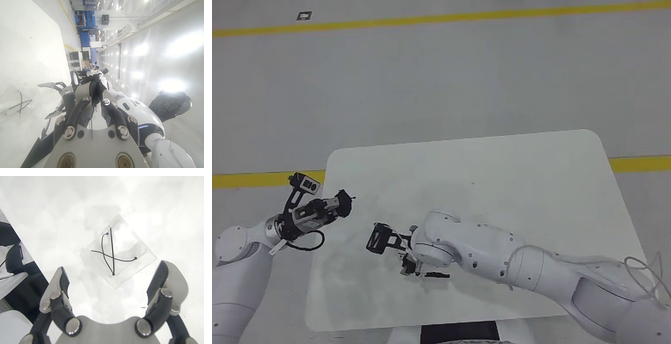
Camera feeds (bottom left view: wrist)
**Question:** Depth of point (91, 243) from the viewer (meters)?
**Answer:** 0.197 m

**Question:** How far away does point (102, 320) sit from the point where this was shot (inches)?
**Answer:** 10.3 in

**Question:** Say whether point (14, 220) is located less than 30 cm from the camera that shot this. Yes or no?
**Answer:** Yes

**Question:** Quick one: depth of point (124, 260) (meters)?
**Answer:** 0.195 m

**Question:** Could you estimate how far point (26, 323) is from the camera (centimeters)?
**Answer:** 25.7 cm

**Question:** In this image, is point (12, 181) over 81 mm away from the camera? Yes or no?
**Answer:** Yes

